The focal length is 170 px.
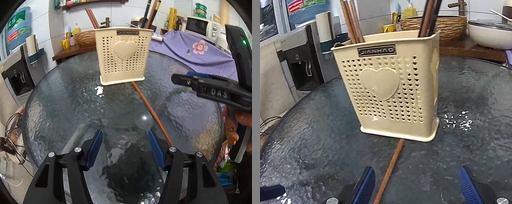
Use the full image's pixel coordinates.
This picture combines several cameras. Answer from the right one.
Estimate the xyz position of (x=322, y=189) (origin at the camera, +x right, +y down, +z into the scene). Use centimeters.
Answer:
(-9.8, 12.1, 20.6)

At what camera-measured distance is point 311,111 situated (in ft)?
1.385

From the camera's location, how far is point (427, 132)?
0.795 feet

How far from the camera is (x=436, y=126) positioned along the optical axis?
0.873 feet

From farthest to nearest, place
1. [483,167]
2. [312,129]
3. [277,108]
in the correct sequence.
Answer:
[277,108], [312,129], [483,167]

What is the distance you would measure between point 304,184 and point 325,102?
0.266 metres

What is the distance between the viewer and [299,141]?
12.52 inches

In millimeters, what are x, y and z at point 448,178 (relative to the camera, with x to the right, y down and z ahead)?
(76, 95, 184)

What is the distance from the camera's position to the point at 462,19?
74.4cm

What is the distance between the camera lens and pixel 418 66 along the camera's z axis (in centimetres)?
18.7

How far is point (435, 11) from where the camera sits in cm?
16.4

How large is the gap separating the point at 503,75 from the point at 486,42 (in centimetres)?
32.7

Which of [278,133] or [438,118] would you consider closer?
[438,118]

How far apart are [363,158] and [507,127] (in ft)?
0.811

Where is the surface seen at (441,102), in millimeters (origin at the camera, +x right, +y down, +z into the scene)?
(115, -1, 337)

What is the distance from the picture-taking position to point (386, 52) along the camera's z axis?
0.194m

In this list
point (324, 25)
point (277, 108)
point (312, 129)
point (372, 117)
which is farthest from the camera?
point (277, 108)

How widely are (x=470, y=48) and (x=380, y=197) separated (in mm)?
755

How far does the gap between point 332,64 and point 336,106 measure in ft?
2.244

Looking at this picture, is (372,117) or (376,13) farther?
(376,13)

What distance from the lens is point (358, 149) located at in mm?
265

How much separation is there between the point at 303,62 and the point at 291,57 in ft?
0.335

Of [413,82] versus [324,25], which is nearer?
[413,82]
